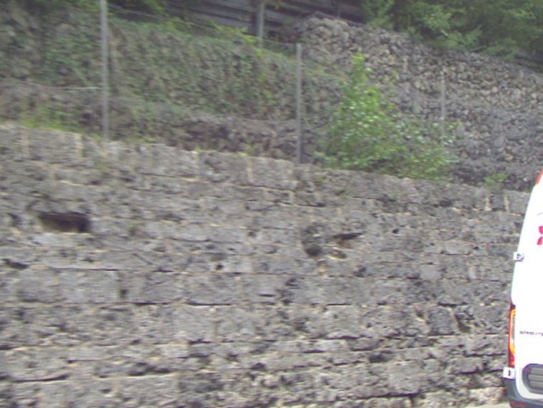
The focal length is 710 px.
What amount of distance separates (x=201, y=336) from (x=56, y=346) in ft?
5.00

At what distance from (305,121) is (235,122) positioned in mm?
1259

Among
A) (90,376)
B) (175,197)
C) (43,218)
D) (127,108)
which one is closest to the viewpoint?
(90,376)

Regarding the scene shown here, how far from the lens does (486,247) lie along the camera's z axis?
5463mm

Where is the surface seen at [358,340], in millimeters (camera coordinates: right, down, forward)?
(961, 1470, 8027)

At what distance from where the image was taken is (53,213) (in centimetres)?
648

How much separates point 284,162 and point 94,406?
11.6ft

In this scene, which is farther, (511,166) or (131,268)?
(131,268)

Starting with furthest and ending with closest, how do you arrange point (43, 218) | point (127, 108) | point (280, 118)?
1. point (280, 118)
2. point (127, 108)
3. point (43, 218)

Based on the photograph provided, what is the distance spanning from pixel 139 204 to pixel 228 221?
39.4 inches

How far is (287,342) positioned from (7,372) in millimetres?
2976

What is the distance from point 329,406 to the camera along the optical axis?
756 cm

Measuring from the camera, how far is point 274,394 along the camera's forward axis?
715 cm

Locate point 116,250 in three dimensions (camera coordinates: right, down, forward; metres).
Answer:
(-1.46, 0.42, 6.58)

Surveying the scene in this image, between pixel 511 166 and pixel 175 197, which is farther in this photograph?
pixel 175 197

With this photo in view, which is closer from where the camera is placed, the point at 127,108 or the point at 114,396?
the point at 114,396

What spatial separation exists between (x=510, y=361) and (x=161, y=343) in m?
3.04

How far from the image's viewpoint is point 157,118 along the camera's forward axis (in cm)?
820

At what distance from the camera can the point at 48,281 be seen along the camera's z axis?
6.11 meters

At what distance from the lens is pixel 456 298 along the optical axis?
18.4 feet

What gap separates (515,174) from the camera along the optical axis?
540 centimetres

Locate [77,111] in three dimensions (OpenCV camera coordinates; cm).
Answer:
(-204, -93, 741)

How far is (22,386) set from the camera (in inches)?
222
